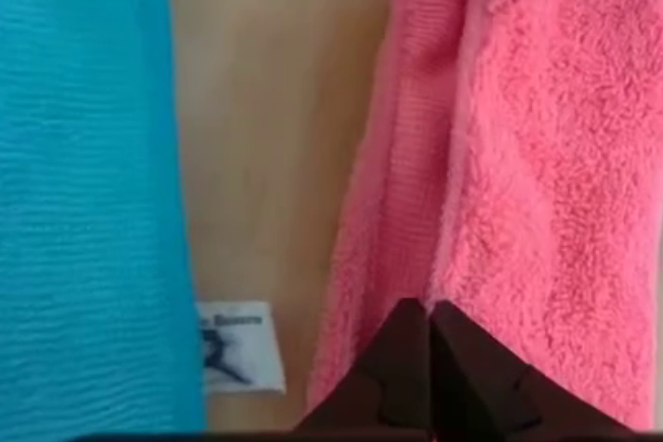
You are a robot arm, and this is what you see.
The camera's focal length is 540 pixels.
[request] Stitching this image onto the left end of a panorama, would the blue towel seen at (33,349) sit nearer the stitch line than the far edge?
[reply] no
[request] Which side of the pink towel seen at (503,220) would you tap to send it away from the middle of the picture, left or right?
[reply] left
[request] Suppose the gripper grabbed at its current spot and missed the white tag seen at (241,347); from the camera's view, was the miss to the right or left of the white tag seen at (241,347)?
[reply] right
